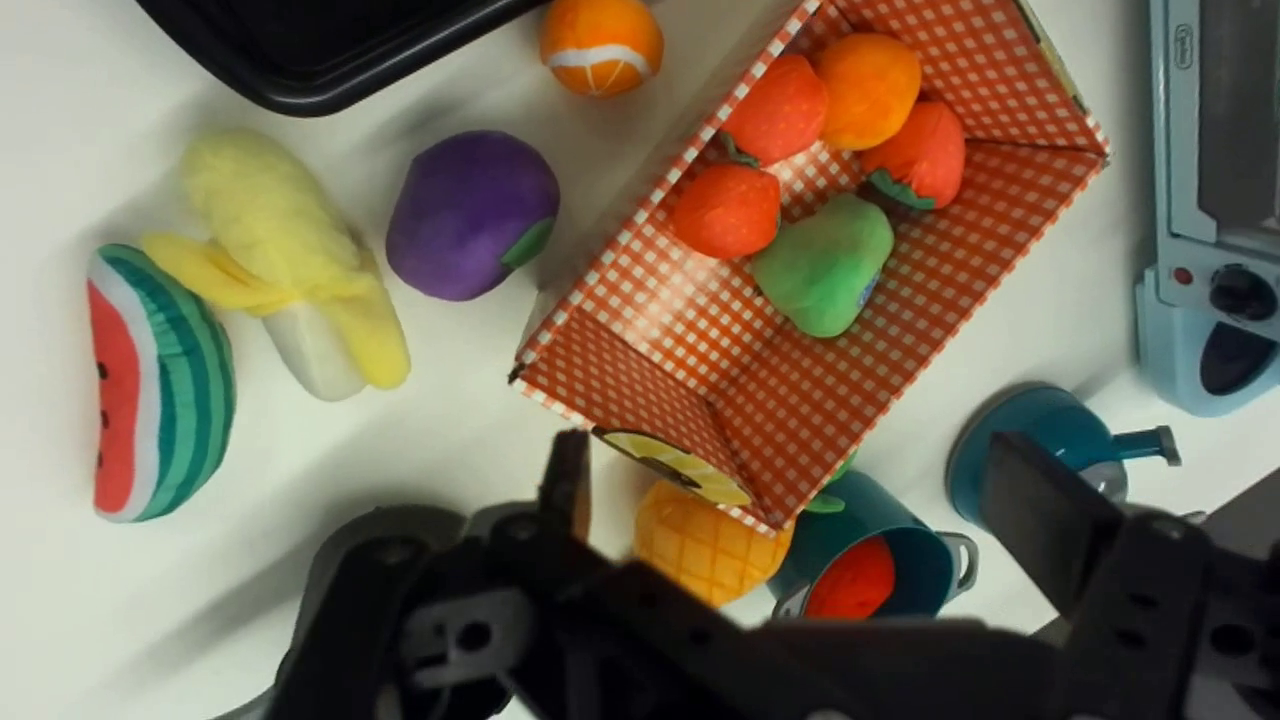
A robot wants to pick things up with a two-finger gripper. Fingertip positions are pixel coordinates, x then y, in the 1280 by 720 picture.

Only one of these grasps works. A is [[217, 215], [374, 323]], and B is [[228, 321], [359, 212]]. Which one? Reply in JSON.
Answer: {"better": "B", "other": "too_narrow"}

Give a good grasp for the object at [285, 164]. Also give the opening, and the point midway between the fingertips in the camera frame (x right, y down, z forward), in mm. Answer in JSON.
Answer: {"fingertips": [[233, 326], [361, 206]], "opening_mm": 80, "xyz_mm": [-155, -42, 330]}

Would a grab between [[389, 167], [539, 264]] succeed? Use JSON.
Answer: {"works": true}

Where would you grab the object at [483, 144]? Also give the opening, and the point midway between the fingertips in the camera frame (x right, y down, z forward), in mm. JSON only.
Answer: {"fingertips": [[377, 182], [556, 246]], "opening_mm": 87, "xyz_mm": [-80, -68, 344]}

